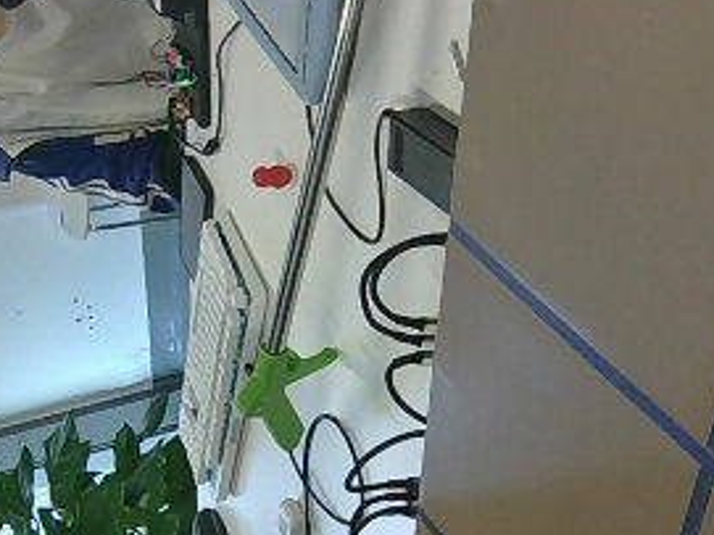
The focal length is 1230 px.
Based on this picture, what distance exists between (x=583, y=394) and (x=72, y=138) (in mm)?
1167

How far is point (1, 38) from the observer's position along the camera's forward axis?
5.127 ft

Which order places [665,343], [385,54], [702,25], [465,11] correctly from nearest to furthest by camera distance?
[702,25]
[665,343]
[465,11]
[385,54]

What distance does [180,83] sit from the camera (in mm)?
1339

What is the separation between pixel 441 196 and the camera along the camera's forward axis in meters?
0.862

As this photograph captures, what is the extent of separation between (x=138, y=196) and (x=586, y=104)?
4.086 ft

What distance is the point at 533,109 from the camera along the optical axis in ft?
2.165

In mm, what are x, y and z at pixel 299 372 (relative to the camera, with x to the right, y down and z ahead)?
(-53, 97, 1128)

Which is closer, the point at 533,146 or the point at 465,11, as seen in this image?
the point at 533,146

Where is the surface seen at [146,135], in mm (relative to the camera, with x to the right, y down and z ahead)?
(-296, -185, 1725)

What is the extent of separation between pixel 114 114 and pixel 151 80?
0.219ft

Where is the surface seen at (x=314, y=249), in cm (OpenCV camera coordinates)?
(-4.0, -1.7, 115.7)

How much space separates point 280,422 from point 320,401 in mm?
70

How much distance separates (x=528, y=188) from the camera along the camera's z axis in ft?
2.233

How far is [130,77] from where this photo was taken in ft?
5.373

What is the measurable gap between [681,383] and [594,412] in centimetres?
7.9

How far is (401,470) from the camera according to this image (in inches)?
39.39

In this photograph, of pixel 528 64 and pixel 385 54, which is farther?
pixel 385 54

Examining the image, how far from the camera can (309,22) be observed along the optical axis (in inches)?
38.39

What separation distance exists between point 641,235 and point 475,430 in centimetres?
23.1

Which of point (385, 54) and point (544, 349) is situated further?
point (385, 54)

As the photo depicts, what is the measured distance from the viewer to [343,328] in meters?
1.114

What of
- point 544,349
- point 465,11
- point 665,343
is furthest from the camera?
point 465,11
